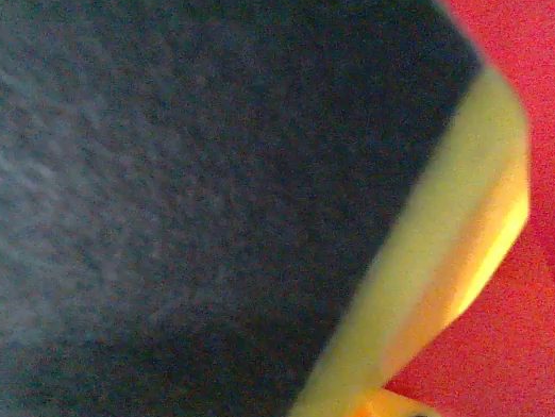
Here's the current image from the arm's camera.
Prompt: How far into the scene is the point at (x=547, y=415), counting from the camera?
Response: about 2.5 inches

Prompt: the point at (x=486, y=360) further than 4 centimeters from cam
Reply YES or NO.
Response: YES

